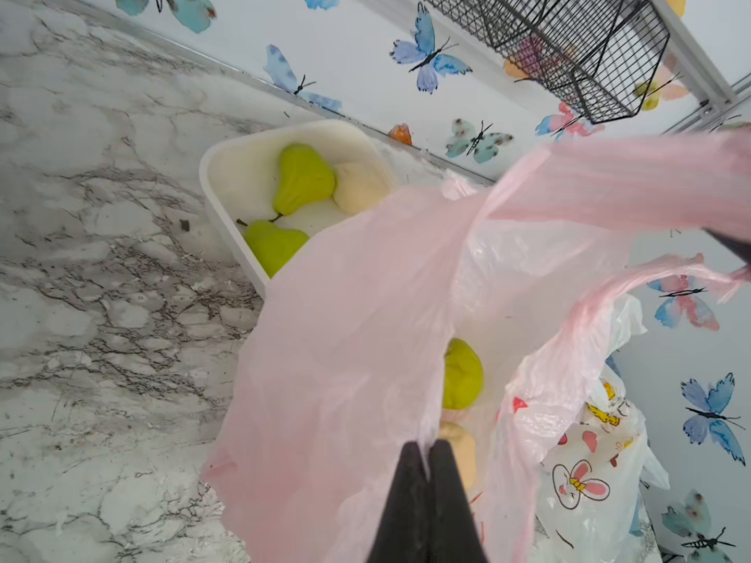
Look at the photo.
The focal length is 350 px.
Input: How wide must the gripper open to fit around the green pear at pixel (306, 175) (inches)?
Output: Best guess: 2.7 in.
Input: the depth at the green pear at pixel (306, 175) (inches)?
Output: Roughly 17.4 in from the viewpoint.
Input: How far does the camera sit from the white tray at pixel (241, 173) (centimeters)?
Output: I'd estimate 43.1 cm.
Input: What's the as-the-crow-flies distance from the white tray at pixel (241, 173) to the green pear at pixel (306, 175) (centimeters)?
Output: About 7.8 cm, straight-line.
